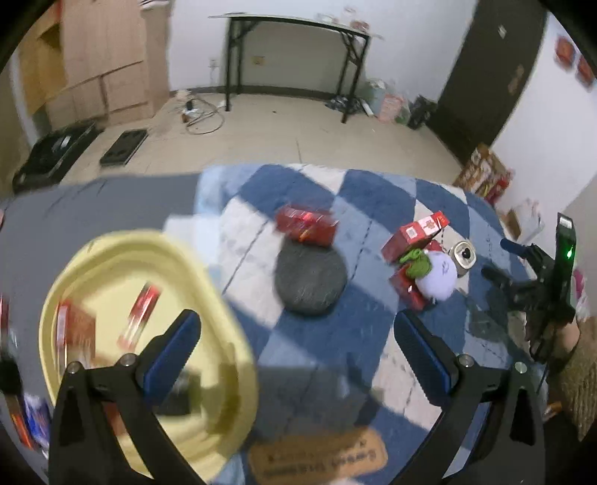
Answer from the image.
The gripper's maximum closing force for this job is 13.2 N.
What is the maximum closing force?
The maximum closing force is 13.2 N.
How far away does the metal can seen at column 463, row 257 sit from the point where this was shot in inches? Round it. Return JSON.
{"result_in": 10}
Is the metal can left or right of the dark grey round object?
Right
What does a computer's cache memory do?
Stores frequently used data for quick access
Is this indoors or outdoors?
Indoors
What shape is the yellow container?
The yellow container is oval.
